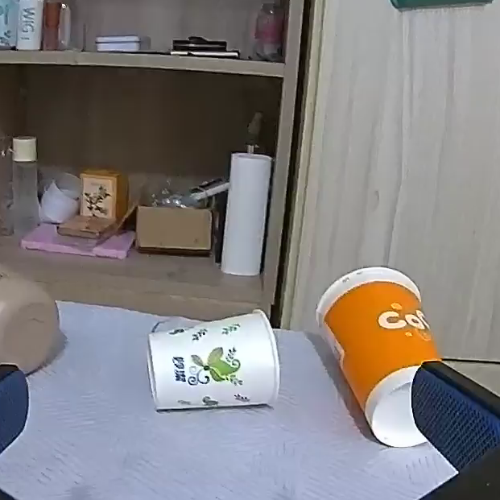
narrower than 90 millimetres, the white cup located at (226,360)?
yes
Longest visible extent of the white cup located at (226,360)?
Around 83 millimetres long.
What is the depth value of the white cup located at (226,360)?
381 millimetres from the camera.
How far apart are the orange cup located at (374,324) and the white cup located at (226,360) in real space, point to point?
I get 114 millimetres.
